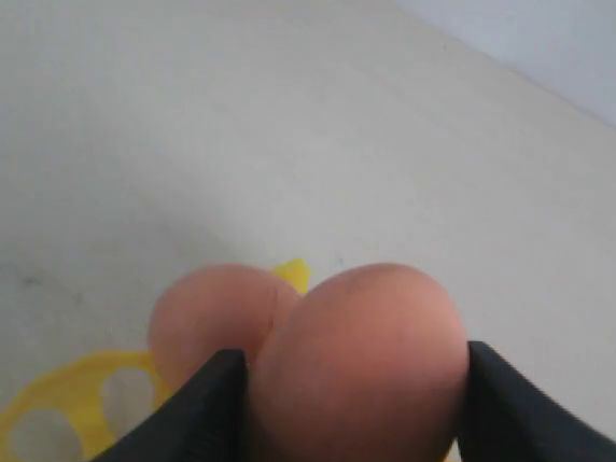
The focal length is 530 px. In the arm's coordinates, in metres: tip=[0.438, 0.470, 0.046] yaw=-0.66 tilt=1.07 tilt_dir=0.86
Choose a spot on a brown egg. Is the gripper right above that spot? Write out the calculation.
Brown egg: pixel (365, 323)
Spot straight below the gripper: (350, 386)
Offset right in the image ≈ 0.000 m
Offset up in the image ≈ -0.001 m
Image right, in the arm's axes = (cos(yaw), sin(yaw)) = (cos(-0.66), sin(-0.66)) = (0.790, -0.613)
Image up, in the arm's axes = (-sin(yaw), cos(yaw)) = (0.613, 0.790)
Move = offset right * image right + offset up * image up = 0.000 * (0.790, -0.613) + (-0.001) * (0.613, 0.790) = (-0.001, -0.001) m
Target = tip + move = (0.438, 0.470) + (-0.001, -0.001) = (0.437, 0.469) m
Length of the move = sqrt((-0.001)^2 + (-0.001)^2) = 0.001 m
Lined up (within 0.02 m)? 0.001 < 0.02, so yes
